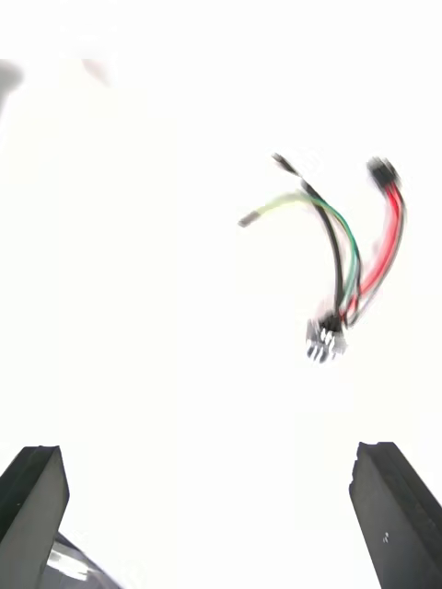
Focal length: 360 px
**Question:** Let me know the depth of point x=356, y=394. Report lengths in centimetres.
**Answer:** Its depth is about 30.9 cm.

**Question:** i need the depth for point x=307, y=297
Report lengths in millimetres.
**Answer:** About 323 mm.

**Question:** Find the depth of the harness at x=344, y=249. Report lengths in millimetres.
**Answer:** It's 311 mm away.

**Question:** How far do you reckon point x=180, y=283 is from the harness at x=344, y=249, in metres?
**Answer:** Somewhere around 0.160 m.

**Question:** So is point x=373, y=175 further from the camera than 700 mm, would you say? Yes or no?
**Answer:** No

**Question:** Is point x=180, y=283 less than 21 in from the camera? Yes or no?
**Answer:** Yes

